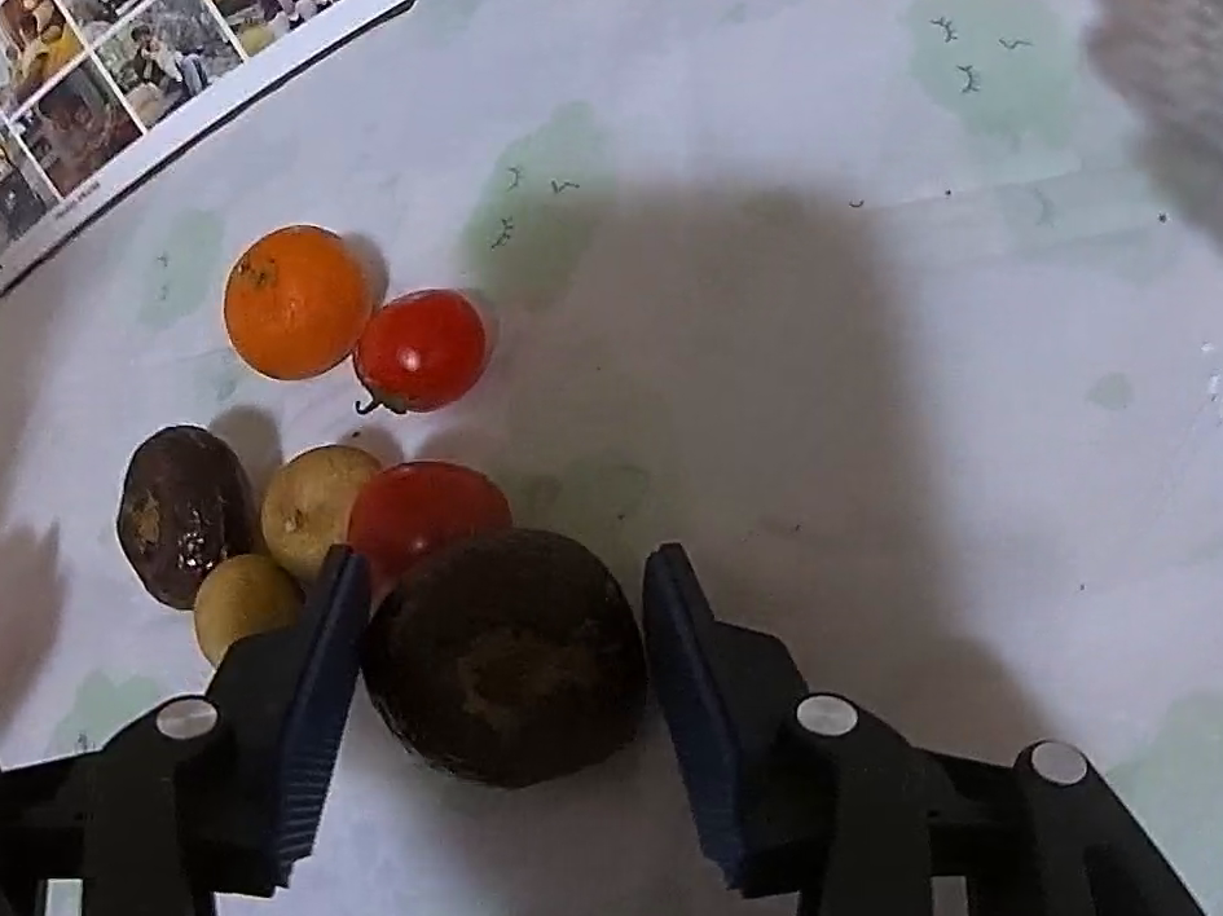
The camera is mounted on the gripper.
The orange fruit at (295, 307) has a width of 38 millimetres.
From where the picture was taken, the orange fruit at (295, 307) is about 185 millimetres away.
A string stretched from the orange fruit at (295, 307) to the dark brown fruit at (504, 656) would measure 110 millimetres.
